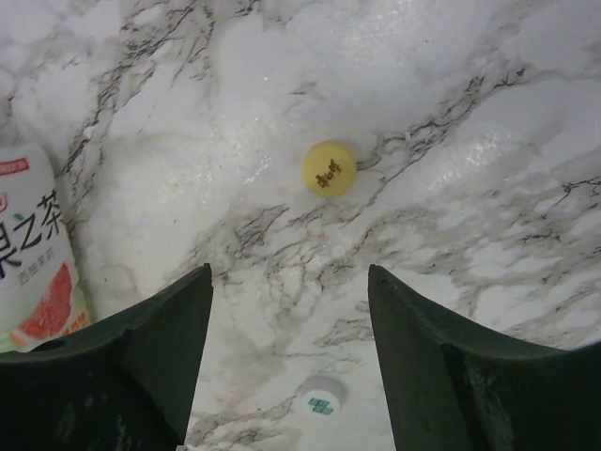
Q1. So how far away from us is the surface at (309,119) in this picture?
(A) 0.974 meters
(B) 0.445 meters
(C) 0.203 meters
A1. C

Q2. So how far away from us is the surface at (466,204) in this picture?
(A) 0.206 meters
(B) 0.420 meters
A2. A

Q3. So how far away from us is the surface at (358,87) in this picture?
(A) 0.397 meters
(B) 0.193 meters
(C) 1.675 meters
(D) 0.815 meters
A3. B

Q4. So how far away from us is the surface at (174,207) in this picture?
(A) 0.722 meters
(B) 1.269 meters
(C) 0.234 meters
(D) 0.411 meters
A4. C

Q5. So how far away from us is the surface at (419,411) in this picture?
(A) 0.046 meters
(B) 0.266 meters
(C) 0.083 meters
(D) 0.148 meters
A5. C

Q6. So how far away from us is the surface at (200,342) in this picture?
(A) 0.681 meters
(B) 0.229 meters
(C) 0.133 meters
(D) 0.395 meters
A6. C

